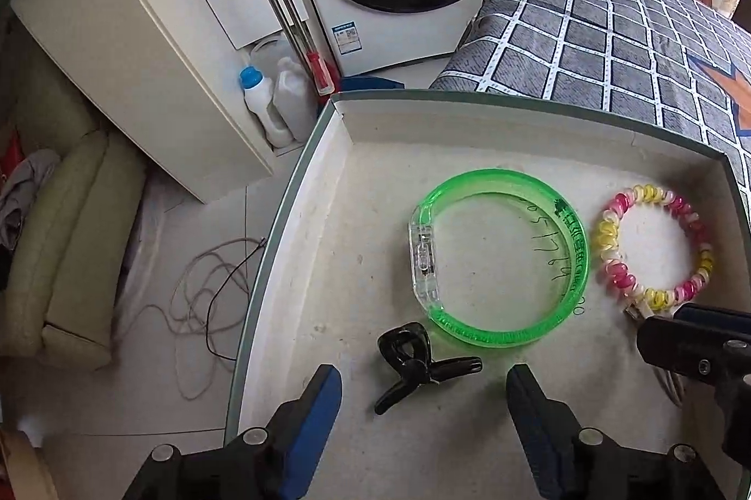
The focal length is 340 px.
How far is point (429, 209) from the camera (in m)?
0.139
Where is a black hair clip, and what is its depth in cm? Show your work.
Location: (414, 366)
Edges: (401, 326), (427, 384)
Size in pixels = √((427 − 401)² + (384 − 326)²) = 64 px
True size ≈ 2.3 cm
Depth = focal length × true size ÷ size in pixels = 340 × 2.3 ÷ 64 = 12.2 cm
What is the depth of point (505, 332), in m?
0.121
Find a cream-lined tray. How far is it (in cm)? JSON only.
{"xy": [365, 216], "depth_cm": 15.8}
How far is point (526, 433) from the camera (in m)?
0.090
